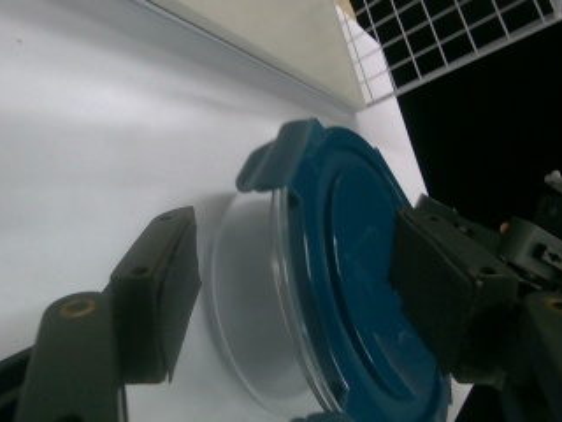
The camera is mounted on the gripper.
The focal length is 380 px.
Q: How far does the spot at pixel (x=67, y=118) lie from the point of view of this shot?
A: The range from the camera to the spot at pixel (x=67, y=118) is 14.4 cm.
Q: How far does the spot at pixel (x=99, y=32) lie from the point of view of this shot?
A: The range from the camera to the spot at pixel (x=99, y=32) is 16.9 cm.
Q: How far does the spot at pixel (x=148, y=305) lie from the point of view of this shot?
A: The range from the camera to the spot at pixel (x=148, y=305) is 6.9 cm.
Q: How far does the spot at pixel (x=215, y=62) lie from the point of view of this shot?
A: The range from the camera to the spot at pixel (x=215, y=62) is 23.6 cm.
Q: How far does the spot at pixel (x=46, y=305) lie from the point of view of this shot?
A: The range from the camera to the spot at pixel (x=46, y=305) is 12.0 cm.
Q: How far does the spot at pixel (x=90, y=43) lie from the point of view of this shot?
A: The range from the camera to the spot at pixel (x=90, y=43) is 16.3 cm.
